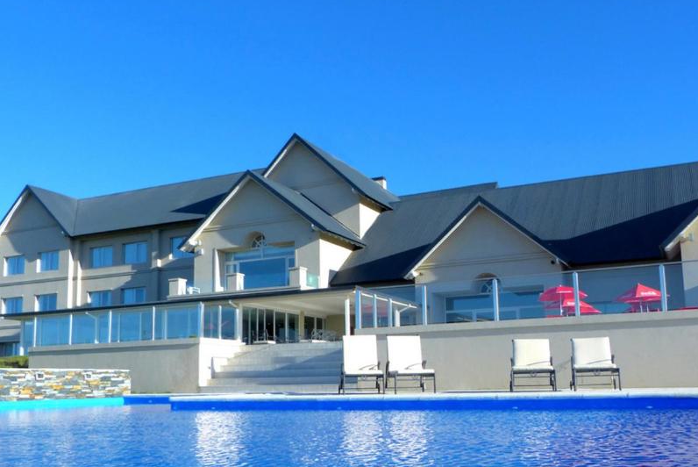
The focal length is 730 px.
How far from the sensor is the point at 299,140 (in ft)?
109

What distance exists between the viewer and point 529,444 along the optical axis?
776cm

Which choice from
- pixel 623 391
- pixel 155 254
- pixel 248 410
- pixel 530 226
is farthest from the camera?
pixel 155 254

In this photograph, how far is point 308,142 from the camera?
108ft

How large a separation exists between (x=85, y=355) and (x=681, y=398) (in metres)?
20.0

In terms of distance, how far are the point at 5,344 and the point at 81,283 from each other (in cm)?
581

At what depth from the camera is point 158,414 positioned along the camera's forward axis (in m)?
14.6

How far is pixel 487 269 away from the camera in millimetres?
24882

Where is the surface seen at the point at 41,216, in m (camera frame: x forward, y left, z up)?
(39.83, 16.42, 0.90)

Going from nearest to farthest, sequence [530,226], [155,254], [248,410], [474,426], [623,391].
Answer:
[474,426]
[623,391]
[248,410]
[530,226]
[155,254]

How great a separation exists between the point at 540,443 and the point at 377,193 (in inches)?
1036

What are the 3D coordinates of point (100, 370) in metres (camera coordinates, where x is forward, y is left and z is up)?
(21.87, 7.35, -4.04)

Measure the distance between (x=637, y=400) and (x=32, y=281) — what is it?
1359 inches

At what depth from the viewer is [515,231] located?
973 inches

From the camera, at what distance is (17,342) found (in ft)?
127

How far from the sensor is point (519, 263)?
971 inches

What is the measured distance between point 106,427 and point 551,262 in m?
16.5

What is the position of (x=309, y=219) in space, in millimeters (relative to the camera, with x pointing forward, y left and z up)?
(28372, 1534, 522)

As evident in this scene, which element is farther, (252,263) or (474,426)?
(252,263)

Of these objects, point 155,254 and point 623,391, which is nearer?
point 623,391

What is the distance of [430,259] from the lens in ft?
84.5

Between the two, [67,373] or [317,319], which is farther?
[317,319]

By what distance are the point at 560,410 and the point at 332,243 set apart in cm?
1822
